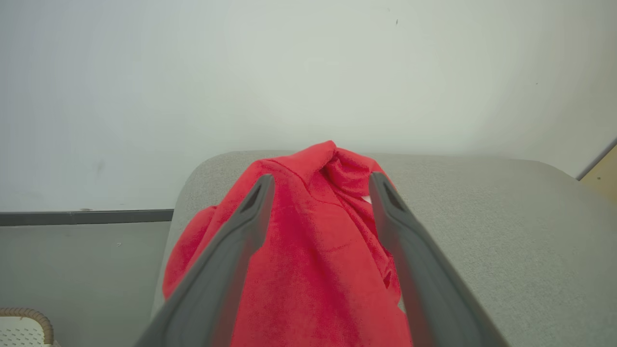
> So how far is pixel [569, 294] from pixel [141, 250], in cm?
76.2 centimeters
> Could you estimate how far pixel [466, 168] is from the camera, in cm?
48.1 centimeters
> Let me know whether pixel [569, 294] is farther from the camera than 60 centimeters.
no
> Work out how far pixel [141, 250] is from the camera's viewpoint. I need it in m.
0.539 meters
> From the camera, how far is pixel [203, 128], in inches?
20.5 inches
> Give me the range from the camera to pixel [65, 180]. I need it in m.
0.572 meters
